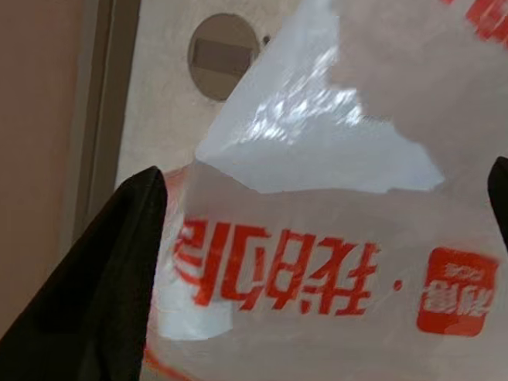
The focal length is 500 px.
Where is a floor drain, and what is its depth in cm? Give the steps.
Pixel: (222, 56)
Edge pixels: (195, 86), (243, 18)
Size in pixels = sqrt((243 - 195)^2 + (86 - 18)^2) = 83 px
Real size ≈ 5.9 cm
Depth = focal length * real size / size in pixels = 500 * 5.9 / 83 = 35.5 cm
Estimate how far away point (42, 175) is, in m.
0.365
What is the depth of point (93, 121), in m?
0.383
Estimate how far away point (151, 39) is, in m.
0.372
